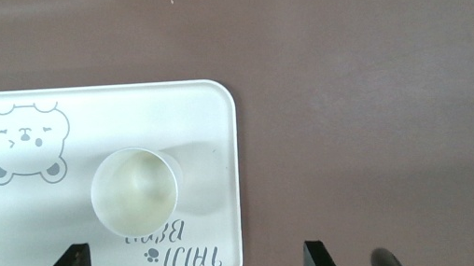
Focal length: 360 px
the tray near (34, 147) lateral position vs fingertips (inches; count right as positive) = -7.6
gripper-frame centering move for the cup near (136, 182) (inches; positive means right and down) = -3.0, 1.5
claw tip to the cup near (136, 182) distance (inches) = 9.4
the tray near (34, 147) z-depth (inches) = 15.7
